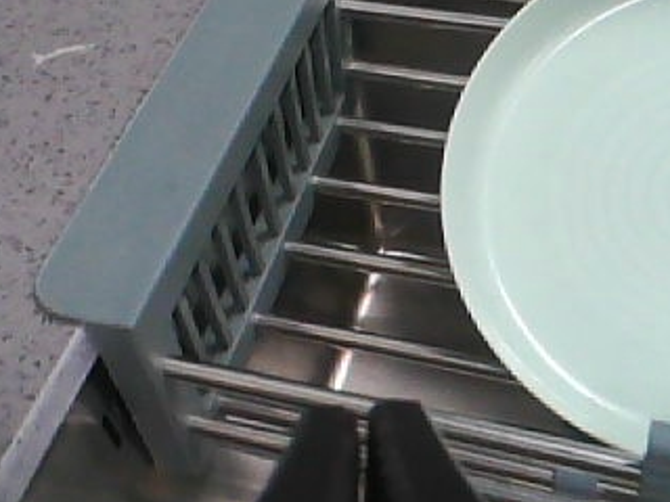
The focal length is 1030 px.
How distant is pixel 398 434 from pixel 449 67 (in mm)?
335

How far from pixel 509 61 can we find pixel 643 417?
12.9 centimetres

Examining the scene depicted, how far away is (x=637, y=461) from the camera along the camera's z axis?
0.27m

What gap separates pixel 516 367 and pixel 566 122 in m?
0.10

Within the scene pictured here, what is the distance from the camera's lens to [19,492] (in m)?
0.27

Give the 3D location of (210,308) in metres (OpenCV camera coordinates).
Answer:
(-0.040, 0.019, 0.337)

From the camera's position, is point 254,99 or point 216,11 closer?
point 254,99

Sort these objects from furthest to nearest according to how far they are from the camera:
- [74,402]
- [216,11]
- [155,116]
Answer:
[216,11] > [155,116] > [74,402]

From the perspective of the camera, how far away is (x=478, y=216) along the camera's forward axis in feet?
1.16

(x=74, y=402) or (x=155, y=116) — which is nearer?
(x=74, y=402)

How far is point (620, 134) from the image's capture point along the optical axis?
0.36 meters

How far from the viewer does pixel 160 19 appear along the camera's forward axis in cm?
37.4

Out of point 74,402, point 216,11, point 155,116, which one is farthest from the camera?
point 216,11

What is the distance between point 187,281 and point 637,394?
0.490ft

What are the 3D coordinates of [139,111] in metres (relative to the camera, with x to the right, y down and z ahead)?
(-0.063, -0.045, 0.335)

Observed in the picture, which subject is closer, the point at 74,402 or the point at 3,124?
the point at 74,402

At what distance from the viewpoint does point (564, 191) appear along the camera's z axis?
0.36 meters

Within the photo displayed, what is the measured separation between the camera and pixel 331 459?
10.1cm

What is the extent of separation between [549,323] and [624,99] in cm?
8.7

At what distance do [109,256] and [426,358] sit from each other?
116 millimetres

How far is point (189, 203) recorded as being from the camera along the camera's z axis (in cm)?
30.8

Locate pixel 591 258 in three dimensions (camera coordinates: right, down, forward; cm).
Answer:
(8.8, 0.3, 35.4)

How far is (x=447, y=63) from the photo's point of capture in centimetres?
42.4
